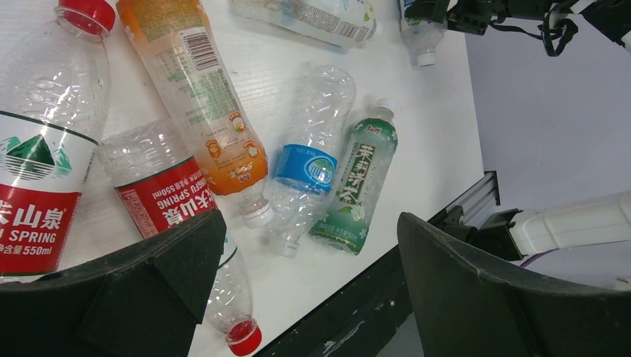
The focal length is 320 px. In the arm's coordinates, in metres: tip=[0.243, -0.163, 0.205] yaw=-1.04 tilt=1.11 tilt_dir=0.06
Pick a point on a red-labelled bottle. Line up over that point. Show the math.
Red-labelled bottle: pixel (159, 197)
Going straight down, the gripper lands at: (172, 205)
Gap right in the picture ~ -0.027 m
Gap up in the picture ~ 0.008 m
Picture right, in the arm's axes = (cos(yaw), sin(yaw)) = (cos(-1.04), sin(-1.04)) = (0.506, -0.862)
Picture up, in the arm's axes = (-sin(yaw), cos(yaw)) = (0.862, 0.506)
Move = gap right * picture right + gap up * picture up = -0.027 * (0.506, -0.862) + 0.008 * (0.862, 0.506) = (-0.007, 0.027) m
New position = tip + move = (0.243, -0.163) + (-0.007, 0.027) = (0.236, -0.136) m
Distance to move = sqrt((-0.007)**2 + 0.027**2) = 0.028 m
Already lined up (within 0.02 m)? 0.028 >= 0.02, so no
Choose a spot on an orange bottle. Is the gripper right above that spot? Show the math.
Orange bottle: pixel (202, 97)
Going straight down, the gripper lands at: (172, 205)
Gap right in the picture ~ 0.004 m
Gap up in the picture ~ 0.089 m
Picture right, in the arm's axes = (cos(yaw), sin(yaw)) = (cos(-1.04), sin(-1.04)) = (0.506, -0.862)
Picture up, in the arm's axes = (-sin(yaw), cos(yaw)) = (0.862, 0.506)
Move = gap right * picture right + gap up * picture up = 0.004 * (0.506, -0.862) + 0.089 * (0.862, 0.506) = (0.079, 0.042) m
New position = tip + move = (0.243, -0.163) + (0.079, 0.042) = (0.322, -0.121) m
Distance to move = sqrt(0.079**2 + 0.042**2) = 0.089 m
Lined up (within 0.02 m)? 0.089 >= 0.02, so no
